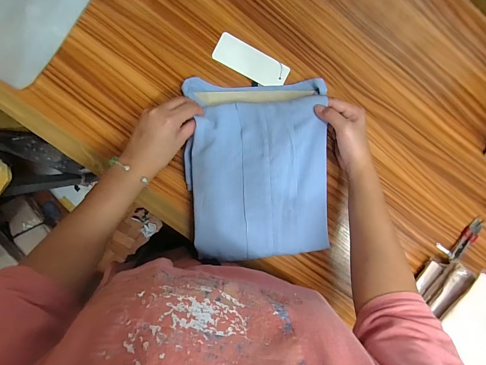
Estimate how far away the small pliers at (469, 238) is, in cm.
51.3
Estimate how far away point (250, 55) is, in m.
0.449
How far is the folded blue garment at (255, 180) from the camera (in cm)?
44.1
